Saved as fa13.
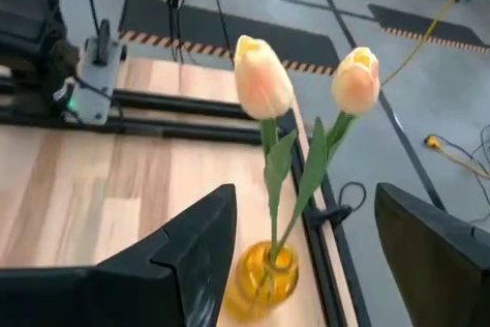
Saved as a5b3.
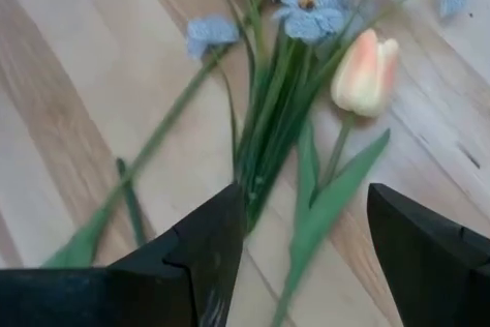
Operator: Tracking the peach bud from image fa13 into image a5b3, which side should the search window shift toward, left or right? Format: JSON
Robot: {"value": "right"}
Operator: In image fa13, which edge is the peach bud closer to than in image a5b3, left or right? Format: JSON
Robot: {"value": "left"}
